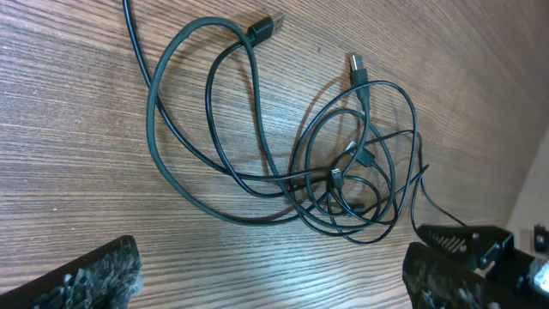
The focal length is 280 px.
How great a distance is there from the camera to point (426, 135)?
0.343 metres

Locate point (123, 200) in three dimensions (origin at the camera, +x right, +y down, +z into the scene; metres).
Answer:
(-0.092, 0.027, 0.168)

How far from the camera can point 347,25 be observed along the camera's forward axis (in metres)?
0.228

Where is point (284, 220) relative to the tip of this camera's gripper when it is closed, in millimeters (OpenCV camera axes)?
(9, 22, 146)

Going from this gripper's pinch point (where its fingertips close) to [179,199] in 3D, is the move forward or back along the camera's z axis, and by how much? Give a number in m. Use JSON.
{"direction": "forward", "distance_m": 0.092}

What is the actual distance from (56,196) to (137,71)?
8.1 centimetres

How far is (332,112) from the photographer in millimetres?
241

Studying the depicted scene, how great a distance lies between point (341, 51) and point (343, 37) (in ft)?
0.035

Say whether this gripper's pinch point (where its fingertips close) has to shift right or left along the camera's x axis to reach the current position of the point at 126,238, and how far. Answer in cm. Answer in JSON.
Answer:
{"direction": "left", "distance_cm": 4.7}

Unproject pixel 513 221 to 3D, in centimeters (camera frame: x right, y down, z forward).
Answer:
(57.5, 15.8, 66.4)

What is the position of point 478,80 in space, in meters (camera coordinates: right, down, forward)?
(0.280, -0.104, 0.380)

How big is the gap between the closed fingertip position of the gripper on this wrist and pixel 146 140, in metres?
0.112

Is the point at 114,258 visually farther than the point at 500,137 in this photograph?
No

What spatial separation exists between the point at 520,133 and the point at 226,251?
2.022ft

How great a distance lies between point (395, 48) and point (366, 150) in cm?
10.2

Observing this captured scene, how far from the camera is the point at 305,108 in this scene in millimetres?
226

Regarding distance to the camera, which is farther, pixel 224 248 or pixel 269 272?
pixel 269 272

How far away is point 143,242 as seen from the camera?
7.16 inches

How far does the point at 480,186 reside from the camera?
0.496 metres

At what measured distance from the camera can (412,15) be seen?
0.268m

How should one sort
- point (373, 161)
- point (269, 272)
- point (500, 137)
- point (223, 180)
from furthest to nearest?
1. point (500, 137)
2. point (373, 161)
3. point (269, 272)
4. point (223, 180)

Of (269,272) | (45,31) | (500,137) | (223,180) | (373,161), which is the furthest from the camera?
(500,137)

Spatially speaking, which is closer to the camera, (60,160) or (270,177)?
(60,160)

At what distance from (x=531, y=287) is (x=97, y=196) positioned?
368 millimetres

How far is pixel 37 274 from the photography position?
0.503 ft

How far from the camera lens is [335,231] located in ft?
0.957

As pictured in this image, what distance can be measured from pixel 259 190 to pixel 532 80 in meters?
0.569
